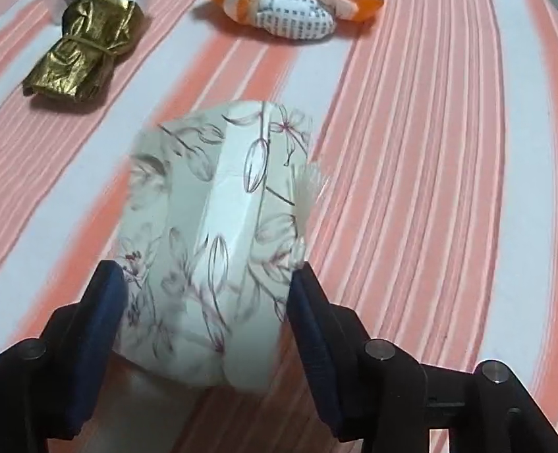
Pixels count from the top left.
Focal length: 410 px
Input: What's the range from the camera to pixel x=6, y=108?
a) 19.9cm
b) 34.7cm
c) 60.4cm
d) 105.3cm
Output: a)
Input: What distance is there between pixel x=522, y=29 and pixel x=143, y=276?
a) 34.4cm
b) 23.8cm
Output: b)
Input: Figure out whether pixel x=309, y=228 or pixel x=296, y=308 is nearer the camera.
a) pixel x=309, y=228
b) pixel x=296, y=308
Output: b)
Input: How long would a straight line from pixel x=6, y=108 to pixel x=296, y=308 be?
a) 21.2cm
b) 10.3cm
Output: a)
